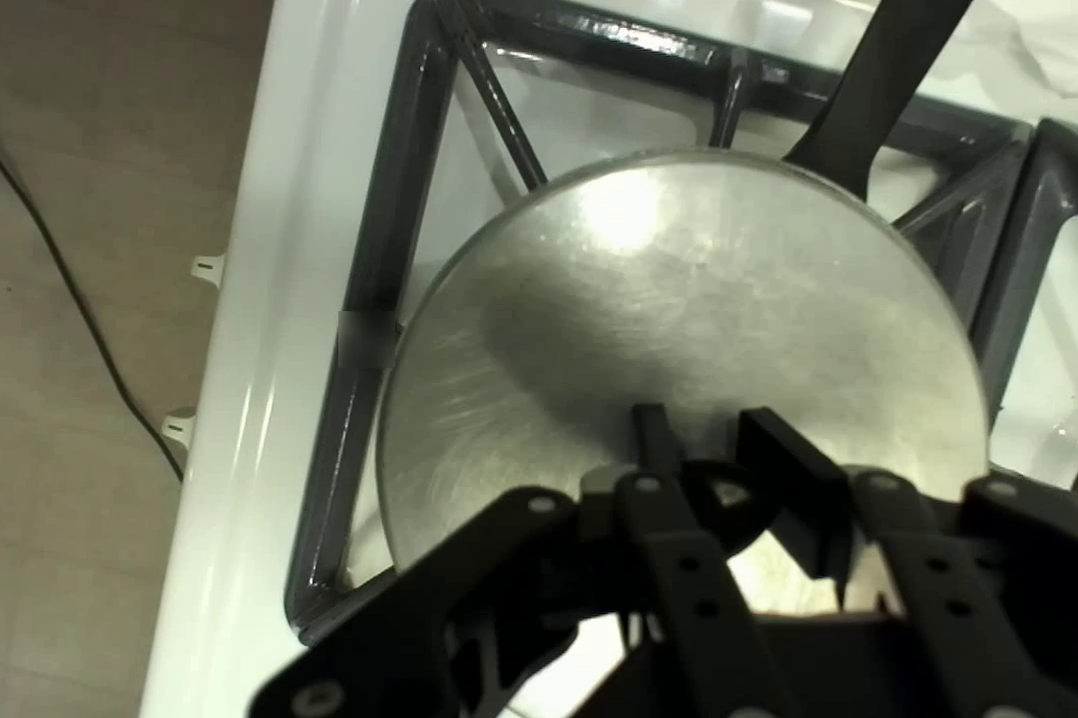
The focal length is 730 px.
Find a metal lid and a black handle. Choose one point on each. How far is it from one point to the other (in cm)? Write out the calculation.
Metal lid: at (693, 282), depth ≈ 16.8 cm
Black handle: at (866, 88), depth ≈ 19.7 cm
Difference across the image ≈ 7.6 cm
Depth difference = 19.7 - 16.8 = 2.9 cm
Total distance = √(difference across the image² + depth difference²) = √(7.6² + 2.9²) = 8.1 cm
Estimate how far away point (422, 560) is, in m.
0.10
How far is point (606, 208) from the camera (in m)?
0.17
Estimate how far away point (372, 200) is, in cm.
26.9
